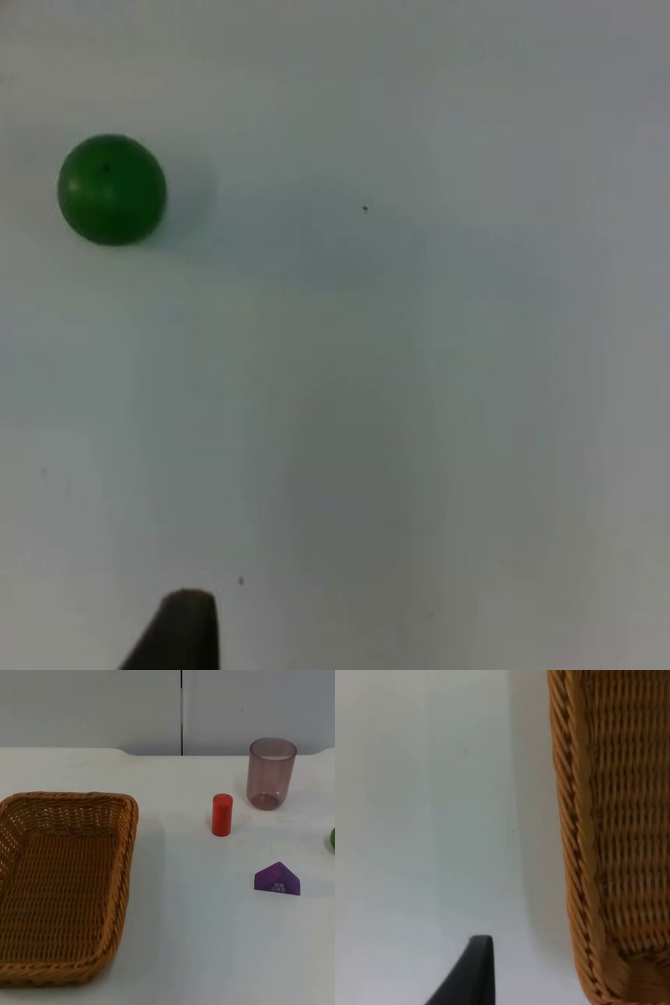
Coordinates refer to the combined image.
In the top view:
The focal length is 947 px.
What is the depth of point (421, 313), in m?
0.401
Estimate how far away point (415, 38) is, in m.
0.445
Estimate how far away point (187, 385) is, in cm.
39.0
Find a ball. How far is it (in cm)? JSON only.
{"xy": [114, 187], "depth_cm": 37.9}
